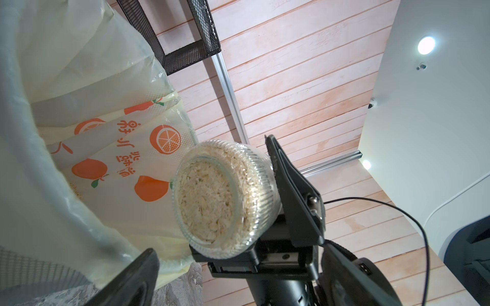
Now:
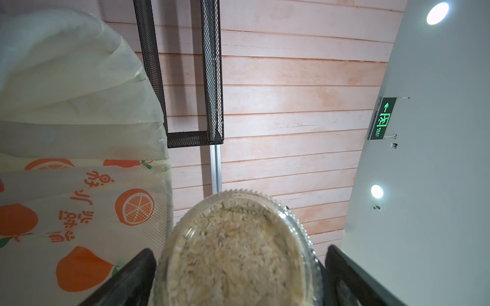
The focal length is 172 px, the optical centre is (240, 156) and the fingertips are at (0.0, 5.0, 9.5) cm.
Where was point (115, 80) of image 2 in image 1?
[88, 31]
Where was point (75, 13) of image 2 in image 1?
out of view
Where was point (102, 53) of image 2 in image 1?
[58, 6]
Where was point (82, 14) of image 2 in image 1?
out of view
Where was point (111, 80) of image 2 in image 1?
[85, 33]
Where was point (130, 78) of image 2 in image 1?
[99, 21]
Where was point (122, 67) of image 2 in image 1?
[85, 13]
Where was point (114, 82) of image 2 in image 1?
[89, 33]
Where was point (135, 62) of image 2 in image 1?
[93, 0]
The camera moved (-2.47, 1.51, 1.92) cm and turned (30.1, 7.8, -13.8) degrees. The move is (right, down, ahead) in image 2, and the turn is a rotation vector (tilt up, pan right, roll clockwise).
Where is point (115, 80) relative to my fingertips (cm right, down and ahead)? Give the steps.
In image 1: (88, 31)
Lens distortion: small
Without the rotation = (88, 31) rotated by (-30.1, -7.8, 13.8) degrees = (107, 103)
Parallax in y = 103 - 80 = 23 px
Pixels from centre = 103 - 156 = -53 px
Depth = (focal length * move down - pixels from centre * move ahead) / parallax = (172 * 1.51 - (-53) * 1.92) / 23 = (259.72 - (-101.76)) / 23 = 361.48 / 23 = 15.7 cm
Right of the camera: about -11.5 cm
Down from the camera: about -6.5 cm
Offset = (right, down, depth) - fingertips = (-11.5, -6.5, 15.7) - (0.0, 5.0, 9.5) = (-11.5, -11.5, 6.2) cm
Between the fingers? no
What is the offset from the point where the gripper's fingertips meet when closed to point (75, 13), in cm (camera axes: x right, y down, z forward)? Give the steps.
In image 1: out of view, so can't triangulate
Depth: about 10.2 cm
Right of the camera: about -9.8 cm
Down from the camera: about -8.0 cm
Offset = (right, down, depth) - fingertips = (-9.8, -8.0, 10.2) - (0.0, 5.0, 9.5) = (-9.8, -13.0, 0.7) cm
Between the fingers? no
